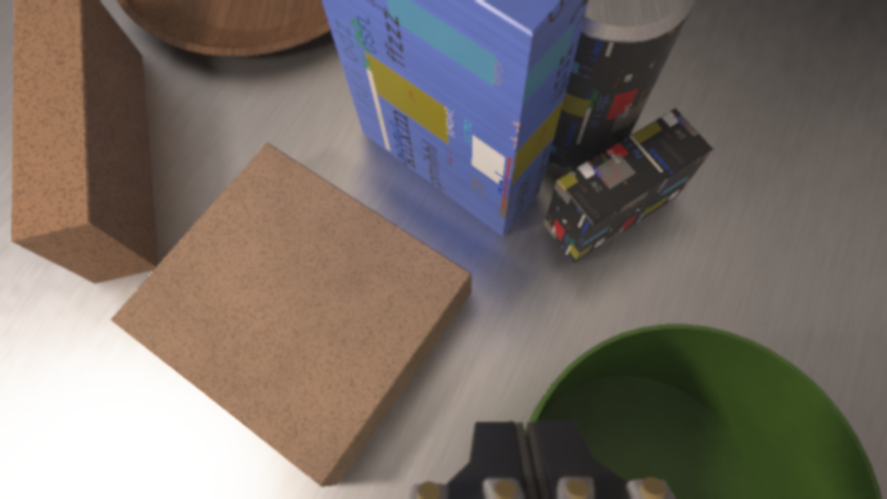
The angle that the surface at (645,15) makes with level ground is 0 degrees.
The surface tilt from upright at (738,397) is 5 degrees.
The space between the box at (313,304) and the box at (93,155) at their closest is 2.0 cm.
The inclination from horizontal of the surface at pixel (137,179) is 90 degrees.
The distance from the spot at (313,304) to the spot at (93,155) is 13.3 cm.
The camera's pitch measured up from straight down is 20 degrees.
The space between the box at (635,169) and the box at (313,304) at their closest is 5.7 cm.
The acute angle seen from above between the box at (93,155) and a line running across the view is 77 degrees.
